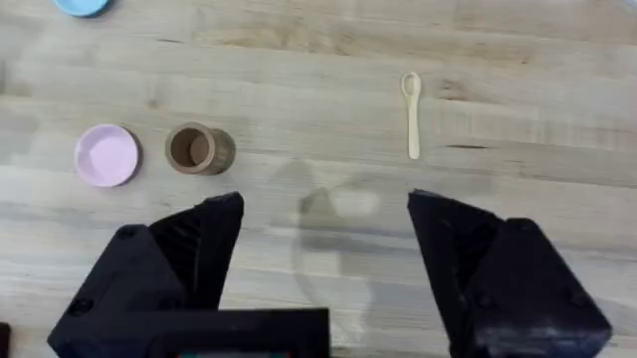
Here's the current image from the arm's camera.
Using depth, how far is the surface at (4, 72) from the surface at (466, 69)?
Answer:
59.6cm
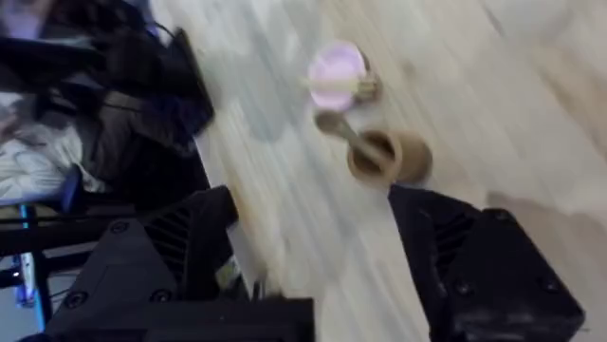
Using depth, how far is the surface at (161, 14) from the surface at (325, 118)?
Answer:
54.2cm
